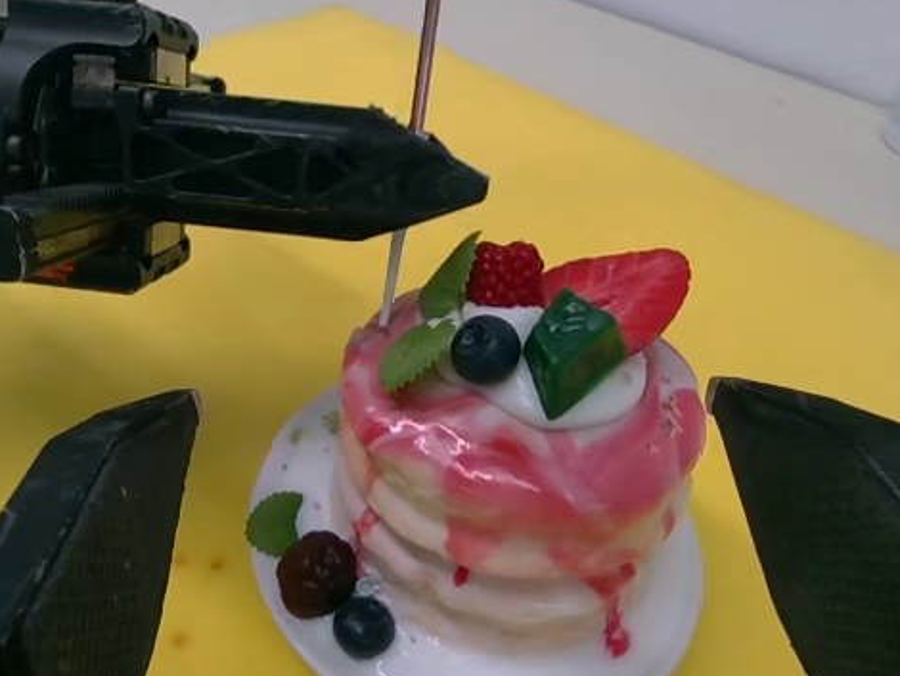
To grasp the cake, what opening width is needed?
about 8.1 centimeters
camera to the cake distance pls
about 15.2 centimeters
